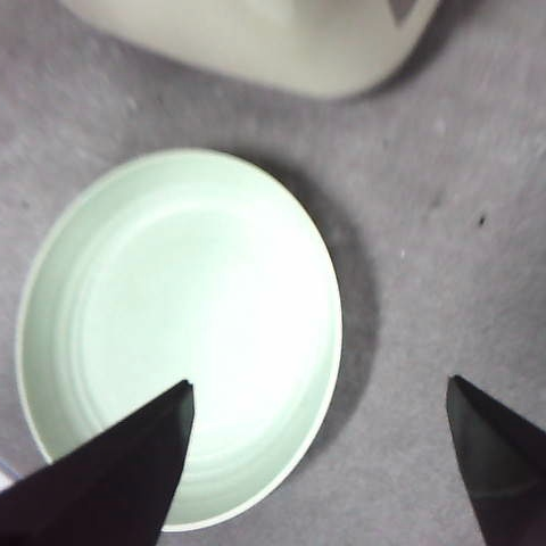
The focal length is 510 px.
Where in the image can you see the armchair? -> I can't find the armchair in this picture.
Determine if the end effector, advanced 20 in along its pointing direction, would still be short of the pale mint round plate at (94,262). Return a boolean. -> False
